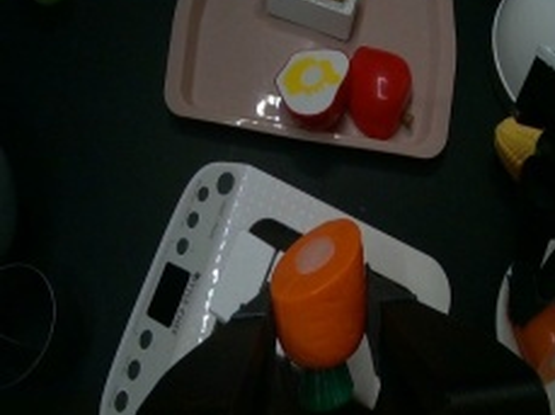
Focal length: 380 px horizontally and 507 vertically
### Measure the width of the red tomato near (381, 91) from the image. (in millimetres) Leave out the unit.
44

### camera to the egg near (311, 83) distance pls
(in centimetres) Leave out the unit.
26.3

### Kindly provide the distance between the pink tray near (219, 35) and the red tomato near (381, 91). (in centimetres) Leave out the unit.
14.6

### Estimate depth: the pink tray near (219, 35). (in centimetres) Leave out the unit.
31.9

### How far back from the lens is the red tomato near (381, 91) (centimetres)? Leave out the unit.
27.0

